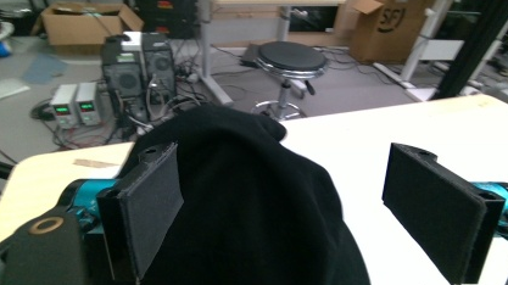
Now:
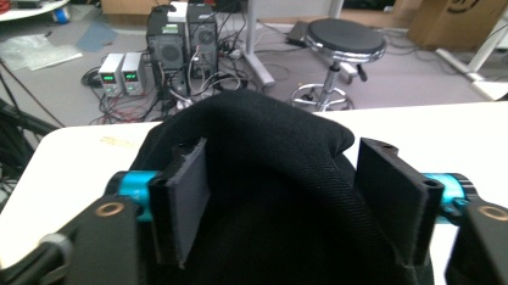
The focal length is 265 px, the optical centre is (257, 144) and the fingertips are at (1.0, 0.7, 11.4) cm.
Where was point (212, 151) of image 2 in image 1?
[183, 157]
